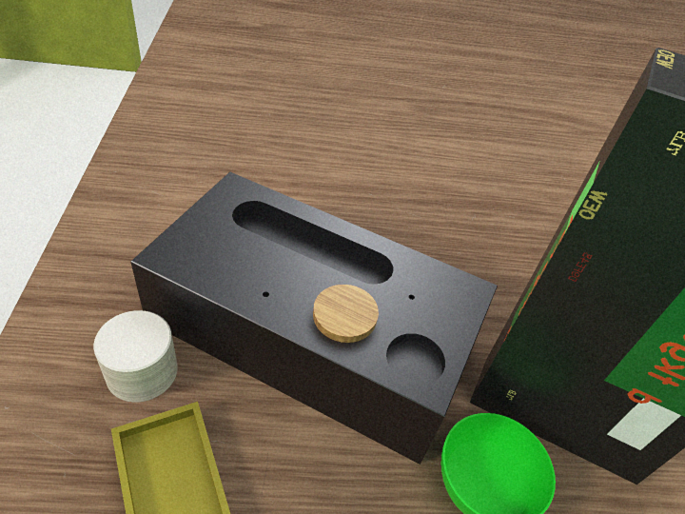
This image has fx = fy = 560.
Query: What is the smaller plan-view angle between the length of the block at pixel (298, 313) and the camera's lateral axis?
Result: 27 deg.
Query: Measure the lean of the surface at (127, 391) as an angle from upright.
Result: 0 deg.
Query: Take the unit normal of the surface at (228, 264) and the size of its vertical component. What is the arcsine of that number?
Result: 90 deg.
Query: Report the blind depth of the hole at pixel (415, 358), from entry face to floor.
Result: 0.8 centimetres.
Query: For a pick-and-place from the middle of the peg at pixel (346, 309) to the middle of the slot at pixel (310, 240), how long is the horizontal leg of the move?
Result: 6.6 centimetres.
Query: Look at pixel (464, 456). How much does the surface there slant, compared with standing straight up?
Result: 90 deg.
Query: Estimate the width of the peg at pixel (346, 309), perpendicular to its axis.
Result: 3.9 centimetres.
